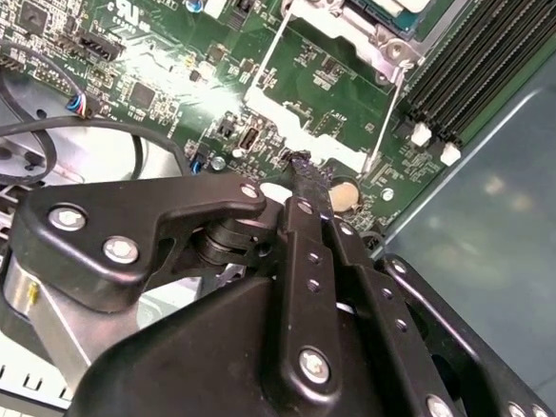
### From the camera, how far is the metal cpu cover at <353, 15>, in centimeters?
17.0 centimeters

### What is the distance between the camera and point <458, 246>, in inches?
7.3 inches

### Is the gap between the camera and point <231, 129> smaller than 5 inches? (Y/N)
N

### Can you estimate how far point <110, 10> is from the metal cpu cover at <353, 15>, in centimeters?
11.2 centimeters

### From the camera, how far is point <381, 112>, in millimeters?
200 millimeters

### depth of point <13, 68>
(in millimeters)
188 millimeters

